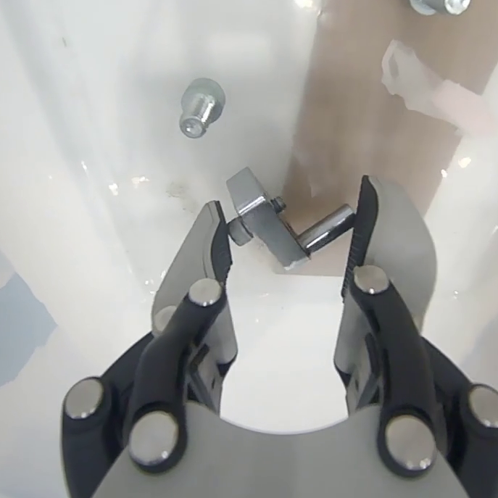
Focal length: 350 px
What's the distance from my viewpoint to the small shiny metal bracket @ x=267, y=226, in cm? about 12.2 centimetres
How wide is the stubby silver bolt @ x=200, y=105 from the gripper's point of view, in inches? about 0.5 inches
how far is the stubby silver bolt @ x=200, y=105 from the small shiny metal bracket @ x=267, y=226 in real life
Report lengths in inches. about 1.8 inches
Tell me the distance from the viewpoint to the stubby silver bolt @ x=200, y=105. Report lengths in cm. about 10.6 centimetres
